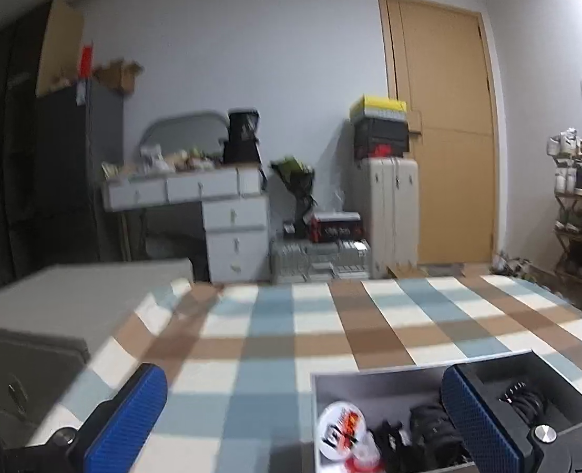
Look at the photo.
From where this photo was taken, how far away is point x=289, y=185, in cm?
~194.4 cm.

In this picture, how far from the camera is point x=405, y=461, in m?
~0.165 m.

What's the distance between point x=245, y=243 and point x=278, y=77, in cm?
~116.6 cm.

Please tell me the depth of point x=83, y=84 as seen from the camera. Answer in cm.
~150.3 cm.

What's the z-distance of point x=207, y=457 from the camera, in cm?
~19.3 cm.

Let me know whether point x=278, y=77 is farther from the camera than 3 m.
Nope.

